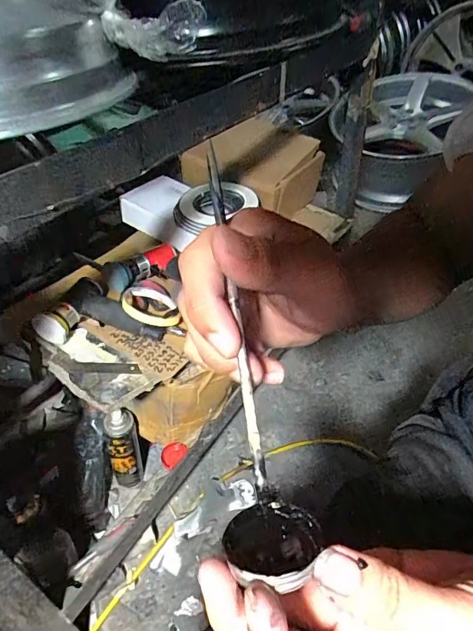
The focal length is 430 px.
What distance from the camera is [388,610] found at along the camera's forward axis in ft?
0.521

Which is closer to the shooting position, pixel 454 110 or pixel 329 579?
pixel 329 579

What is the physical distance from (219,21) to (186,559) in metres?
0.803

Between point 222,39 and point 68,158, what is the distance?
37.8 centimetres

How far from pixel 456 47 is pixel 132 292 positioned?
5.499 ft

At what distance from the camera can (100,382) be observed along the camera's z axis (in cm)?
55.9

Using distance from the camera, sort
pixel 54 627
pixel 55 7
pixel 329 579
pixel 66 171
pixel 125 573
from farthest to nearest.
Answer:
1. pixel 125 573
2. pixel 54 627
3. pixel 55 7
4. pixel 66 171
5. pixel 329 579

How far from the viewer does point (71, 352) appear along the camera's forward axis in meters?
0.592

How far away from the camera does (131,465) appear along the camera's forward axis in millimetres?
757

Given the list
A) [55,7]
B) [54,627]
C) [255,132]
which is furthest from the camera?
[255,132]

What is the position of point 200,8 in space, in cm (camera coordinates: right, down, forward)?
(-4.0, -33.4, 46.3)

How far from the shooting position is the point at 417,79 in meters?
1.571

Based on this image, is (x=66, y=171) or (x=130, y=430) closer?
(x=66, y=171)

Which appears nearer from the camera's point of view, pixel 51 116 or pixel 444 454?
pixel 444 454

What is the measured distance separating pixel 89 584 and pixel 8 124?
584 mm

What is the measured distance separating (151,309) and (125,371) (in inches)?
4.93

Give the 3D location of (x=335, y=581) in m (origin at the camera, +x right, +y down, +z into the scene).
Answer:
(0.037, 0.101, 0.162)

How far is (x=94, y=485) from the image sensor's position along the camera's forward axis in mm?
730

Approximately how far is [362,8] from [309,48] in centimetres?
20.5

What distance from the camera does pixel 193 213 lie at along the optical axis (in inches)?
28.29

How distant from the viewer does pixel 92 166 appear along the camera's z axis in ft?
1.185

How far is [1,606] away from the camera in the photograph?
0.451m

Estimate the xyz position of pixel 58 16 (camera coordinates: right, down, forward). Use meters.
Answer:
(-0.175, -0.295, 0.421)
